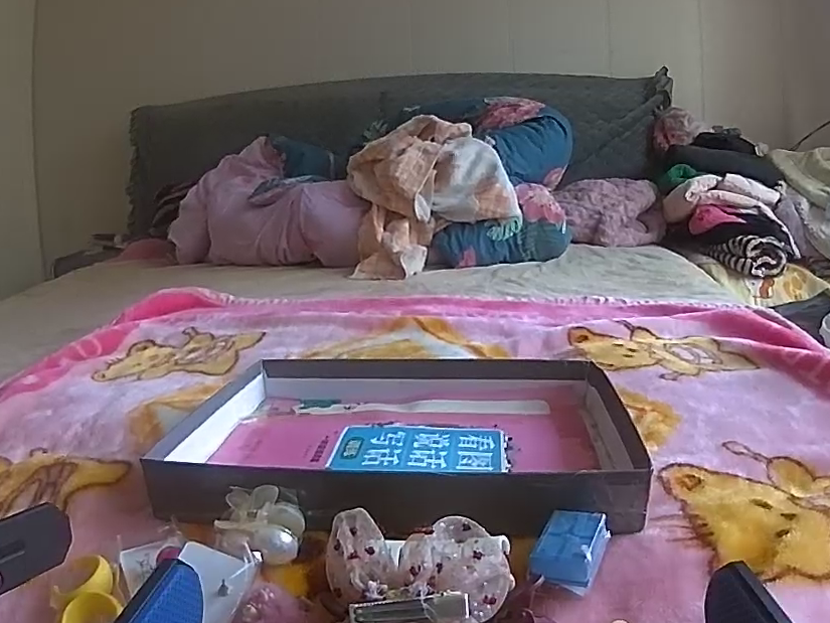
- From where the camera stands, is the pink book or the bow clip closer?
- The bow clip.
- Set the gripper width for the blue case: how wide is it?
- 3.4 centimetres.
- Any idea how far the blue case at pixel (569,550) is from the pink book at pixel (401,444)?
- 19.0 centimetres.
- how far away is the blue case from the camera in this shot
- 29.2 centimetres.
